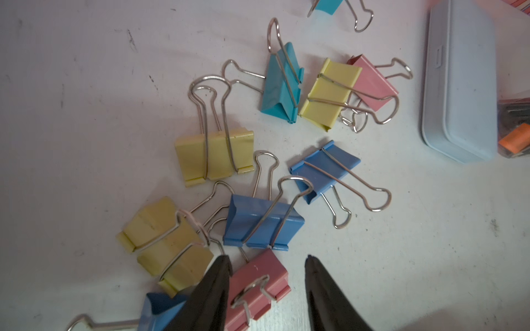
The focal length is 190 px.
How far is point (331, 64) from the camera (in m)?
0.160
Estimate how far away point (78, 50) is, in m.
0.124
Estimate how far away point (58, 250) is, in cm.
10.8
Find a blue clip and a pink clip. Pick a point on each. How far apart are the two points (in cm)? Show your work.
Blue clip: pixel (264, 223), depth ≈ 12.6 cm
Pink clip: pixel (258, 283), depth ≈ 12.4 cm
Offset across the image ≈ 3.7 cm
Depth offset = 12.6 - 12.4 = 0.2 cm
Distance = sqrt(offset across the image^2 + depth offset^2) = sqrt(3.7^2 + 0.2^2) = 3.7 cm
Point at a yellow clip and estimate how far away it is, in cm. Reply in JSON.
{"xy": [321, 113], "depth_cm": 15.8}
